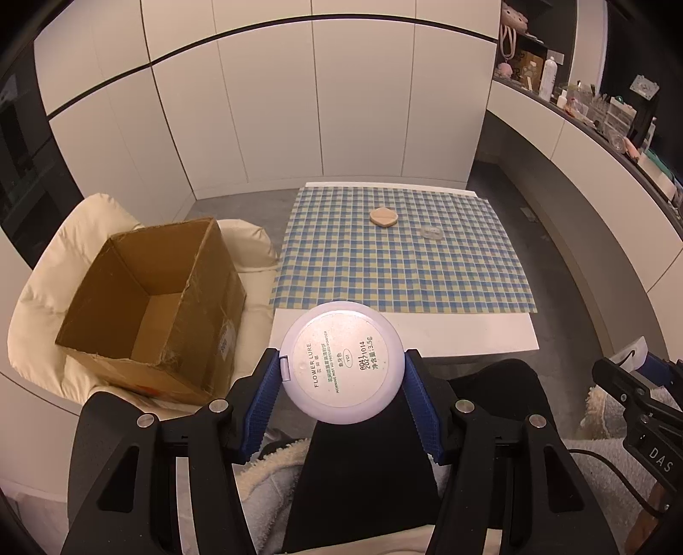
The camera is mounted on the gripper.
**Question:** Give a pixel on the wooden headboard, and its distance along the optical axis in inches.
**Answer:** Not in view.

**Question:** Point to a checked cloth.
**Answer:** [397, 261]

